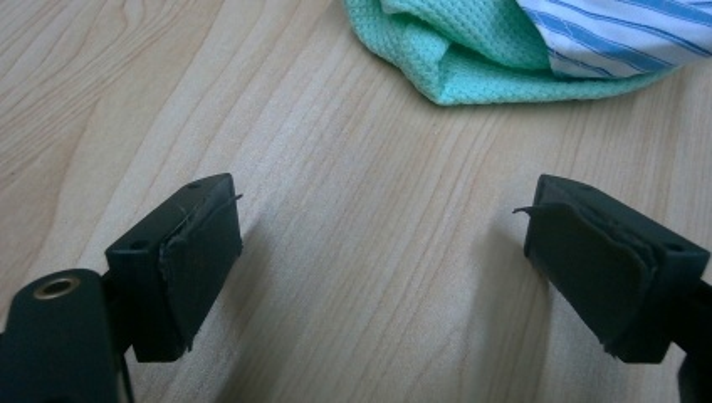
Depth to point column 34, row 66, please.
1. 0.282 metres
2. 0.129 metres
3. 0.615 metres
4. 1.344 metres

2

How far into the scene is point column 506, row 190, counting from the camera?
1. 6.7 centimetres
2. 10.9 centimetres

2

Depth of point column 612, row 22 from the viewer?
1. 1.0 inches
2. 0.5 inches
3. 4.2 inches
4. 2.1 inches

3

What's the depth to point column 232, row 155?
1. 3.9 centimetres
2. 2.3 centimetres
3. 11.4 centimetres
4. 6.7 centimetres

3

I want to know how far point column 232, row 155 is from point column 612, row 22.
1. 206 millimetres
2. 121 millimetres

2

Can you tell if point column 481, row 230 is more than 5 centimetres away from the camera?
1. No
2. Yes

2

